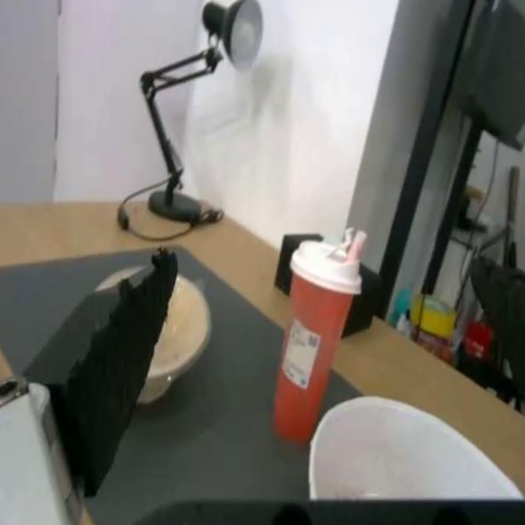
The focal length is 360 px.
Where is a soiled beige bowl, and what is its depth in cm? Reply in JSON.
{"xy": [189, 314], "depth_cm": 53.3}
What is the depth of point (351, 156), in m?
0.888
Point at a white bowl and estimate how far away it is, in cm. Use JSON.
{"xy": [378, 447], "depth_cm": 41.6}
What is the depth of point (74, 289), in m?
0.594
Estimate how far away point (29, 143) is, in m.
1.109
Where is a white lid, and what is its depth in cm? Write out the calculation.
Location: (322, 263)
Opposite edges: (292, 254), (359, 277)
Size in pixels = √((359 − 292)² + (277 − 254)²) = 71 px
Real size ≈ 8.4 cm
Distance = focal length × real size / size in pixels = 360 × 8.4 / 71 = 42.6 cm
